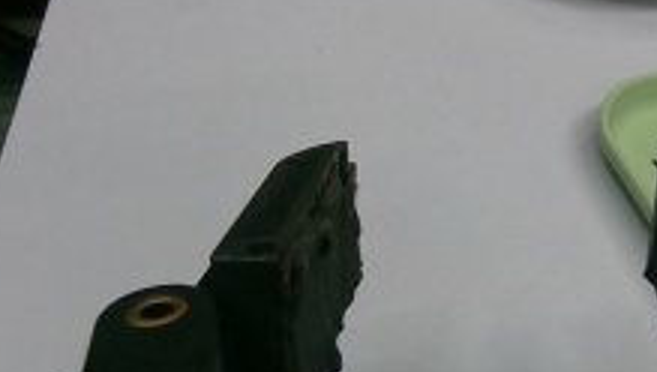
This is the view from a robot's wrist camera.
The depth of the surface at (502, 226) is 0.22 meters.
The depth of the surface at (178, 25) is 0.33 meters.
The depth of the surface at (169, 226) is 0.24 meters.
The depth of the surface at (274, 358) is 0.08 meters.
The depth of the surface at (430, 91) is 0.27 meters.
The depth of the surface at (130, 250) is 0.23 meters.
